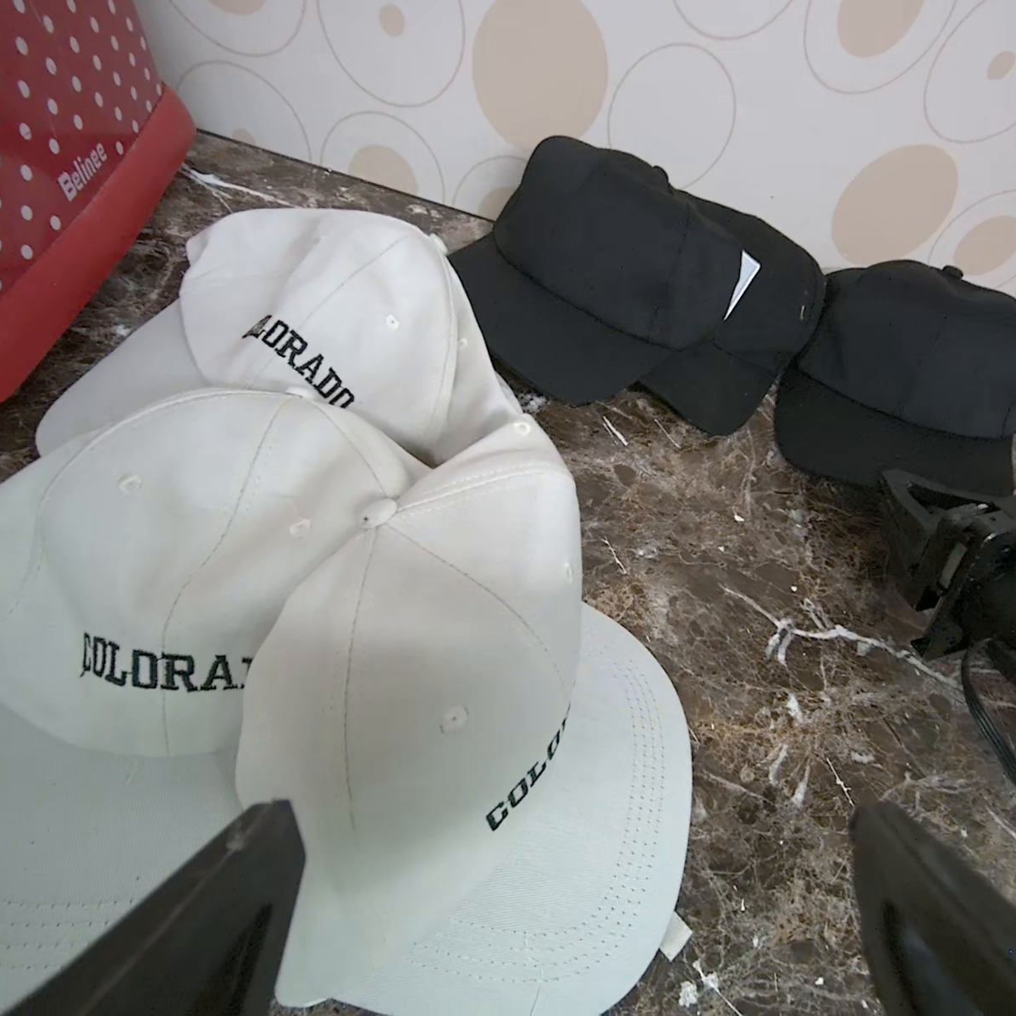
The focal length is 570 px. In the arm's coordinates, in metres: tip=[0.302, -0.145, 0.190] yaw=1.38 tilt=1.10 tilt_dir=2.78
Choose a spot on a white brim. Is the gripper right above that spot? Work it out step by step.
White brim: at (32, 831)
Going straight down, the gripper lands at: (449, 885)
Offset right in the image: about -0.147 m
Offset up in the image: about 0.015 m
Image right, in the arm's axes = (cos(yaw), sin(yaw)) = (cos(1.38), sin(1.38)) = (0.190, 0.982)
Image up, in the arm's axes = (-sin(yaw), cos(yaw)) = (-0.982, 0.190)
Move = offset right * image right + offset up * image up = -0.147 * (0.190, 0.982) + 0.015 * (-0.982, 0.190) = (-0.043, -0.142) m
New position = tip + move = (0.302, -0.145) + (-0.043, -0.142) = (0.259, -0.287) m
Length of the move = sqrt((-0.043)^2 + (-0.142)^2) = 0.148 m
Lined up (within 0.02 m)? 0.148 >= 0.02, so no
